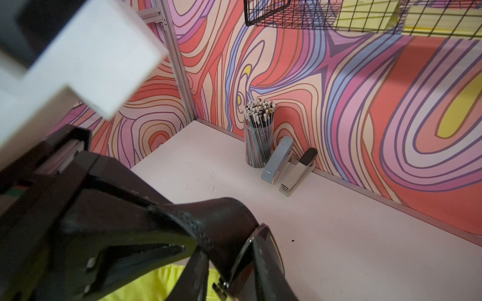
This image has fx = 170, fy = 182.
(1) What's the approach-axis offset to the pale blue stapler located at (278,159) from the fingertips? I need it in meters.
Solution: 0.371 m
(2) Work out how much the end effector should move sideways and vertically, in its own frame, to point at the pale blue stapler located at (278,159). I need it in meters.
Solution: 0.129 m right, then 0.155 m down
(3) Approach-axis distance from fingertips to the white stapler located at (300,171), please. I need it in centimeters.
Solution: 33.7 cm
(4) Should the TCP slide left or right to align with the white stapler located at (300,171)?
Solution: right
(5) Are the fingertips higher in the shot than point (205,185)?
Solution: no
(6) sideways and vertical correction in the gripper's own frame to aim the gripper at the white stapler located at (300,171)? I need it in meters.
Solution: 0.185 m right, then 0.175 m down
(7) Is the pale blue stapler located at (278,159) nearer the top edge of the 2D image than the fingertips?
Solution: yes
